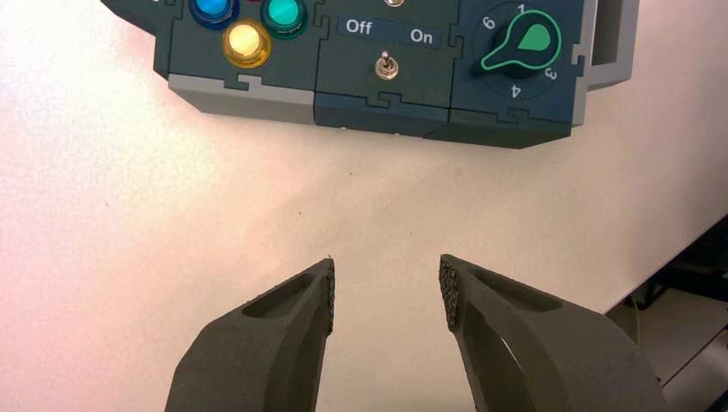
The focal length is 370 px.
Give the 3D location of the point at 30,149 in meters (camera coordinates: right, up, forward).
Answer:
(-0.290, 0.051, 0.321)

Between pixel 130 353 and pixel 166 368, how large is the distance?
3.4cm

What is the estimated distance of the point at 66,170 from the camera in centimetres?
32.5

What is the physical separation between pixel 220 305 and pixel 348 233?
0.448ft

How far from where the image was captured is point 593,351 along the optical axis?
0.071 m

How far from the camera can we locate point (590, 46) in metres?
0.287

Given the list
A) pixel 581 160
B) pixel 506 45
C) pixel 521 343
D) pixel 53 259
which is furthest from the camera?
pixel 581 160

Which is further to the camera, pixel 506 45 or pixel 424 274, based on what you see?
pixel 424 274

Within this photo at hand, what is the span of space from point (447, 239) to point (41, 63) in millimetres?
397

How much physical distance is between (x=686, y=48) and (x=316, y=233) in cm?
43.3

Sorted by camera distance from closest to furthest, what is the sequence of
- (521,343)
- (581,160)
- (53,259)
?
(521,343)
(53,259)
(581,160)

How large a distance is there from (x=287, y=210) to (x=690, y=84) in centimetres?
44.2

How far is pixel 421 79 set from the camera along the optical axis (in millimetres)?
272

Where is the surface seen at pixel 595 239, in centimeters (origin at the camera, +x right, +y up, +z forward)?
(24.3, -3.4, 38.6)

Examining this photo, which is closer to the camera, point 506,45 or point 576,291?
point 506,45

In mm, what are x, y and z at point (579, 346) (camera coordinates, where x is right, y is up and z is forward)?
(42, -27, 72)

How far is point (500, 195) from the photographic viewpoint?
0.372 metres

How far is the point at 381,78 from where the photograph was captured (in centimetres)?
26.8

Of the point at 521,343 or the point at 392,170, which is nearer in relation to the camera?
the point at 521,343

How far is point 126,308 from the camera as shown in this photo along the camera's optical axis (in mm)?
334

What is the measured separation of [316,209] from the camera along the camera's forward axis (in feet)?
1.152

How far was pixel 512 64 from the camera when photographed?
26.1 centimetres

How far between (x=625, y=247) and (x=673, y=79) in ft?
0.609
